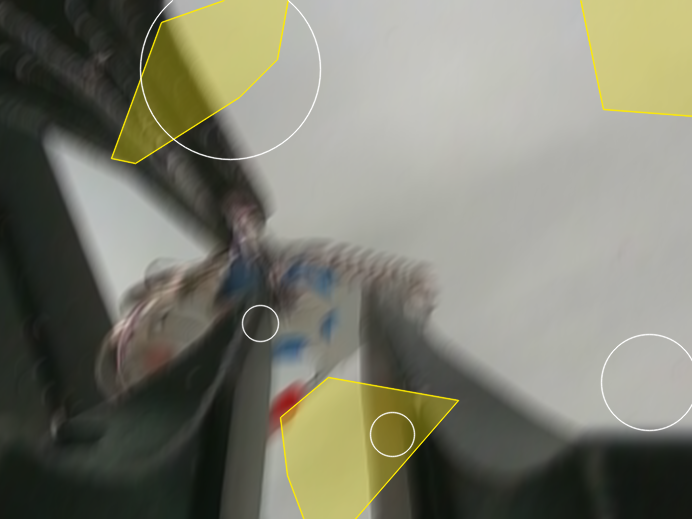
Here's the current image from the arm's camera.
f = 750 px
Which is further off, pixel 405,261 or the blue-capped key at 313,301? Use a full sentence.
As for pixel 405,261 and the blue-capped key at 313,301, the farther away is pixel 405,261.
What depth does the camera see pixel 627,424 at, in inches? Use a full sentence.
From where the picture was taken, pixel 627,424 is about 14.2 inches away.
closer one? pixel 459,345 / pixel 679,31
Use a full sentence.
Pixel 459,345 and pixel 679,31 differ in depth, and the closer of them is pixel 459,345.
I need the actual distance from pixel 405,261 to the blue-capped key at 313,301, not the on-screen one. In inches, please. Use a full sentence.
Pixel 405,261 and the blue-capped key at 313,301 are 9.2 inches apart.
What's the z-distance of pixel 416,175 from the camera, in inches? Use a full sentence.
Pixel 416,175 sits 16.4 inches from the camera.
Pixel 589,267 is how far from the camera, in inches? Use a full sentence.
Pixel 589,267 lies at roughly 15.6 inches from the camera.
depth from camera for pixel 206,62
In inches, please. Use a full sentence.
The distance between the camera and pixel 206,62 comes out to 17.7 inches.
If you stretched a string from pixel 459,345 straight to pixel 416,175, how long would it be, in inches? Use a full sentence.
In the real scene, pixel 459,345 and pixel 416,175 are separated by 3.9 inches, point to point.
